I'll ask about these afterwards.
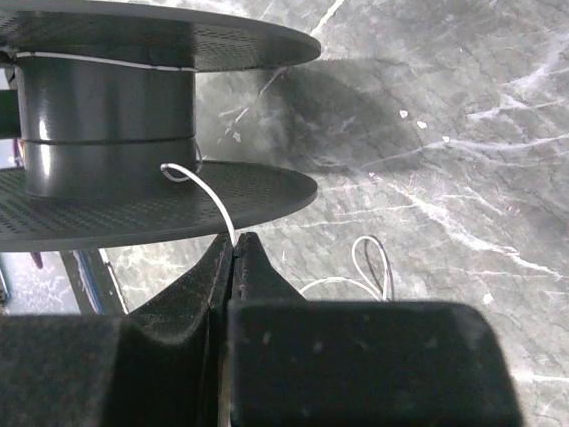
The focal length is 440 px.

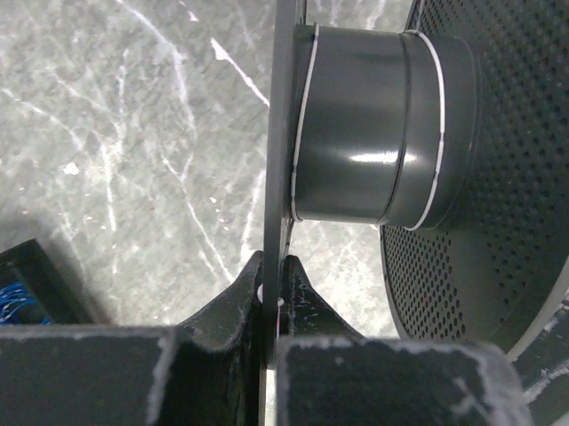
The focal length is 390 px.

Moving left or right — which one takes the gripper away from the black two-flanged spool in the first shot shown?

right

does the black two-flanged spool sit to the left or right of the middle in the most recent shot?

right

